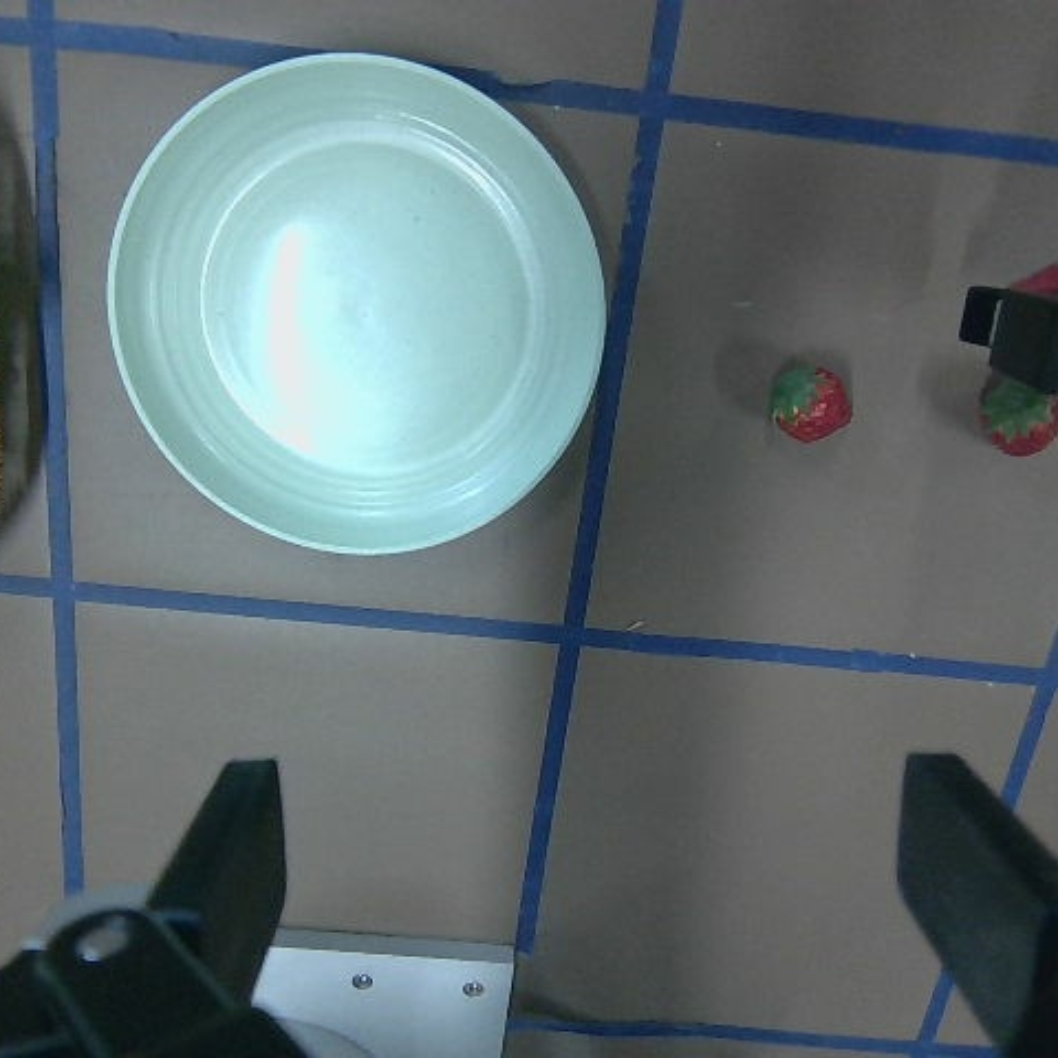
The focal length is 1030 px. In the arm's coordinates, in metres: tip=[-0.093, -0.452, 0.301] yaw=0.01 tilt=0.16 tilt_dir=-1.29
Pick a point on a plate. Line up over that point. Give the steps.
Plate: at (358, 287)
Where the gripper would land: (527, 377)
Offset right in the picture: about -0.069 m
Offset up in the picture: about 0.038 m
Picture right, in the arm's axes = (cos(yaw), sin(yaw)) = (cos(0.01), sin(0.01)) = (1.000, 0.010)
Picture up, in the arm's axes = (-sin(yaw), cos(yaw)) = (-0.010, 1.000)
Move = offset right * picture right + offset up * picture up = -0.069 * (1.000, 0.010) + 0.038 * (-0.010, 1.000) = (-0.069, 0.037) m
Target = tip + move = (-0.093, -0.452) + (-0.069, 0.037) = (-0.162, -0.415) m
Distance to move = sqrt((-0.069)^2 + 0.037^2) = 0.078 m
Lined up already (within 0.02 m)? 0.078 >= 0.02, so no
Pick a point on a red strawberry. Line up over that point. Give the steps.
Red strawberry: at (810, 395)
Where the gripper would land: (527, 377)
Offset right in the picture: about 0.116 m
Offset up in the picture: about -0.007 m
Picture right, in the arm's axes = (cos(yaw), sin(yaw)) = (cos(0.01), sin(0.01)) = (1.000, 0.010)
Picture up, in the arm's axes = (-sin(yaw), cos(yaw)) = (-0.010, 1.000)
Move = offset right * picture right + offset up * picture up = 0.116 * (1.000, 0.010) + (-0.007) * (-0.010, 1.000) = (0.116, -0.006) m
Target = tip + move = (-0.093, -0.452) + (0.116, -0.006) = (0.023, -0.458) m
Distance to move = sqrt(0.116^2 + (-0.006)^2) = 0.116 m
Lined up already (within 0.02 m)? 0.116 >= 0.02, so no
